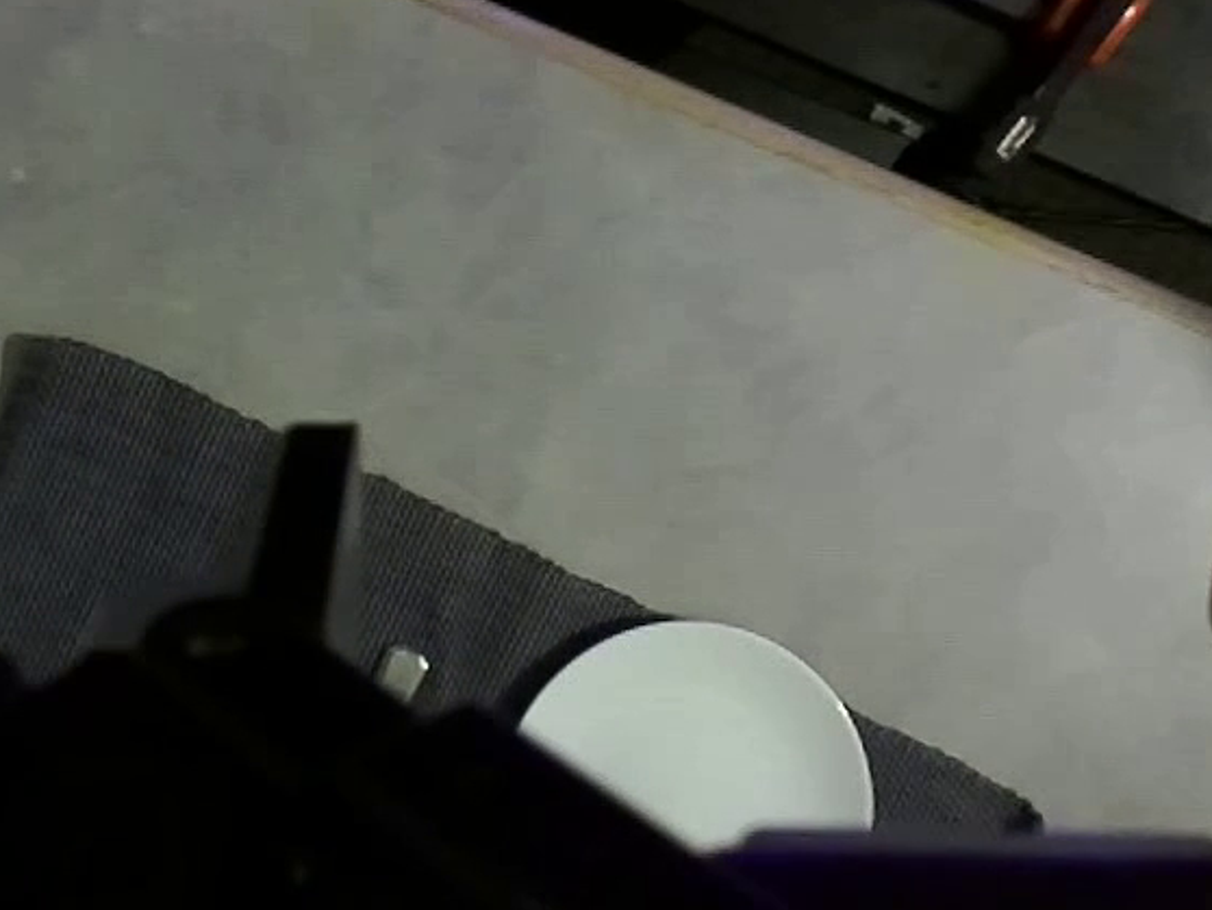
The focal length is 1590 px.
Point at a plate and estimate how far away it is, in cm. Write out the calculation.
Position in the image: (717, 728)
Edges: (582, 644), (858, 828)
Span in pixels = sqrt((858 - 582)^2 + (828 - 644)^2) = 332 px
Actual span: about 12.6 cm
Depth = focal length * actual span / span in pixels = 1590 * 12.6 / 332 = 60.3 cm
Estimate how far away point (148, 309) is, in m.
0.599
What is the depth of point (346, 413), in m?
0.600
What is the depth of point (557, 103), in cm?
60.4
